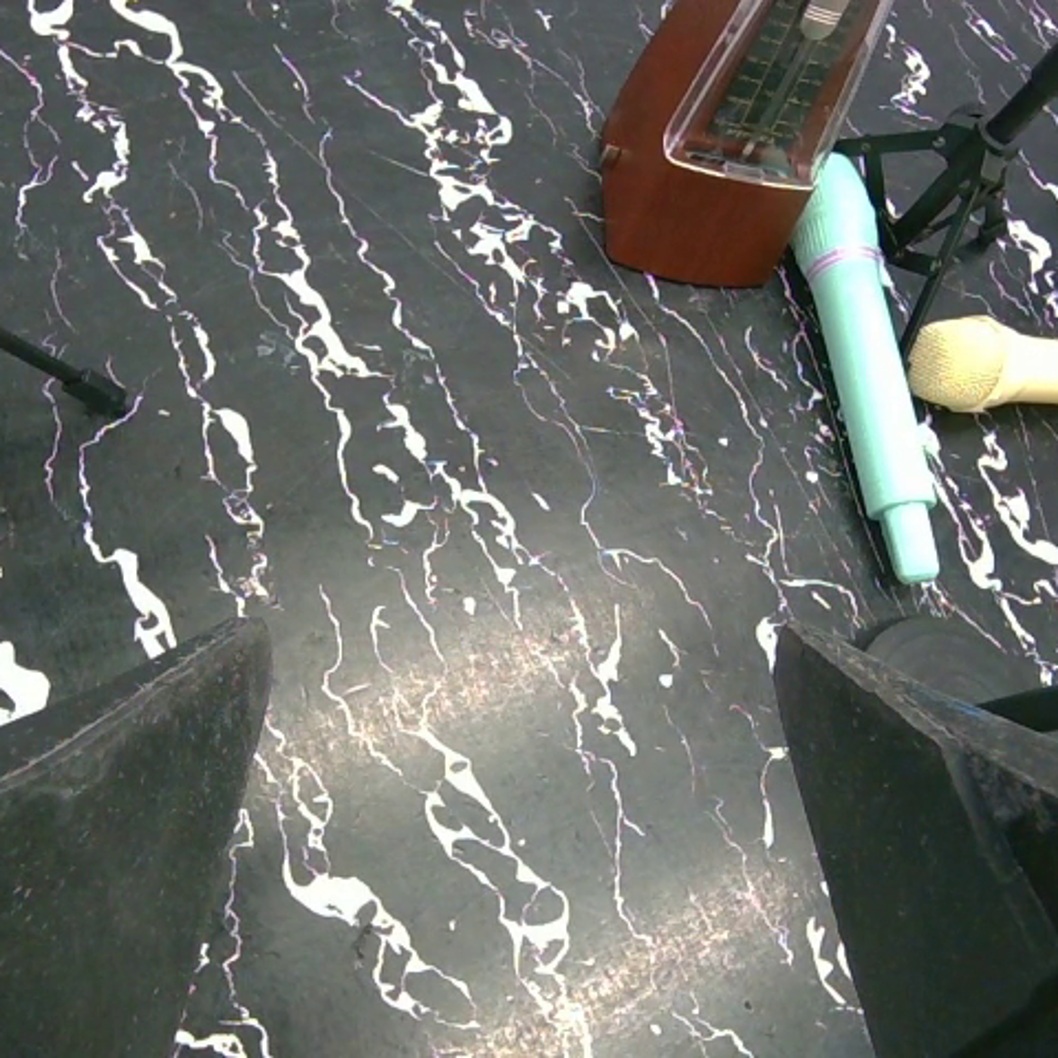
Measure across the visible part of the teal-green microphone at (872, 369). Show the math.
Actual span: about 3.2 cm
Opposite edges: (834, 378), (901, 363)
Span in the image = sqrt((901 - 834)^2 + (378 - 363)^2) = 69 px
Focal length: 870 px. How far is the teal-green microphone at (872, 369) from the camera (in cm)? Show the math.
Distance = focal length * actual span / span in the image = 870 * 3.2 / 69 = 40.3 cm
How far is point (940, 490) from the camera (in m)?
0.45
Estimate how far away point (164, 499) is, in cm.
34.6
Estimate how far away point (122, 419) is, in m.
0.35
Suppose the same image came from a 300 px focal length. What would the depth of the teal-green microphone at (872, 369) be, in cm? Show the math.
Distance = focal length * actual span / span in the image = 300 * 3.2 / 69 = 13.9 cm
